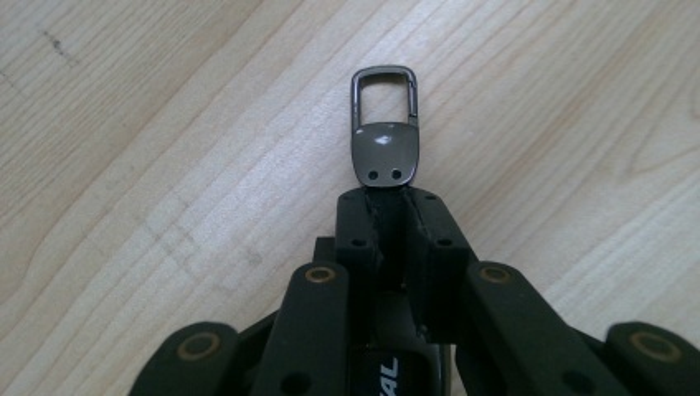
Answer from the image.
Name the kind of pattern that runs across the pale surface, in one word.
Woodgrain

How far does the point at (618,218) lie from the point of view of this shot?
0.125 meters.

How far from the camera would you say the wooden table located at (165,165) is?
Approximately 0.127 meters.

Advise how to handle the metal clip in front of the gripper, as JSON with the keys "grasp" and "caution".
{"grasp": "close the jaws on the solid flat part below the loop", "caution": "grip gently to avoid scratching the metal"}

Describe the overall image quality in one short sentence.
The image is slightly soft and grainy, but the main objects are clear.

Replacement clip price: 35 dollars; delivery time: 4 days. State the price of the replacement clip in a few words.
35 dollars

